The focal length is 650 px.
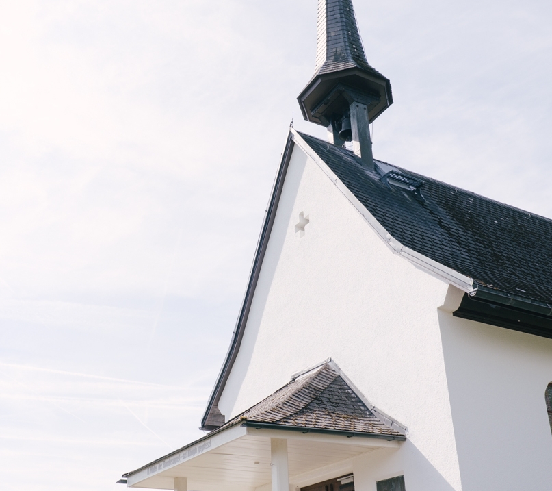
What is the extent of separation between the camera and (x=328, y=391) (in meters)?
9.41

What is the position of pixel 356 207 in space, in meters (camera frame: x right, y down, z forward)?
(1.28, -0.61, 10.50)

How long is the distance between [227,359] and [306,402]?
15.6ft

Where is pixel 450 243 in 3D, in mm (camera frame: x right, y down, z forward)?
(2796, -33, 10497)

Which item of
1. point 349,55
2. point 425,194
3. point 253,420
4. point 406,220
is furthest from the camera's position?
point 349,55

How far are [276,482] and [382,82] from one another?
10074 millimetres

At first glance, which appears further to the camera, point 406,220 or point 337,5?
point 337,5

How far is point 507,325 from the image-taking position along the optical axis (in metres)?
9.10

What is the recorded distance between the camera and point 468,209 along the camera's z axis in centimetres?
1318

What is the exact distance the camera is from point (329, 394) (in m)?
9.33

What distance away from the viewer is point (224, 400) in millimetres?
13338

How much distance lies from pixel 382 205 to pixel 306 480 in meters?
4.62

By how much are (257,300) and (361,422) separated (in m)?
4.64

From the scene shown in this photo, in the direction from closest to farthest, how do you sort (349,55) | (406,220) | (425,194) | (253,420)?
(253,420), (406,220), (425,194), (349,55)

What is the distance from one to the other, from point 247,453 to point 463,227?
5.70m

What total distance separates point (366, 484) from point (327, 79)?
30.4ft

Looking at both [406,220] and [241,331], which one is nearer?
[406,220]

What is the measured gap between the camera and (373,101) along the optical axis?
15.5 m

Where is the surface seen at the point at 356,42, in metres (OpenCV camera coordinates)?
(2.01, -5.05, 16.34)

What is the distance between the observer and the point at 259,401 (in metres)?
11.2

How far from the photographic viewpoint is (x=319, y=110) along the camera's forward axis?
15.7m

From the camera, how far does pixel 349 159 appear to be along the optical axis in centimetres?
1300
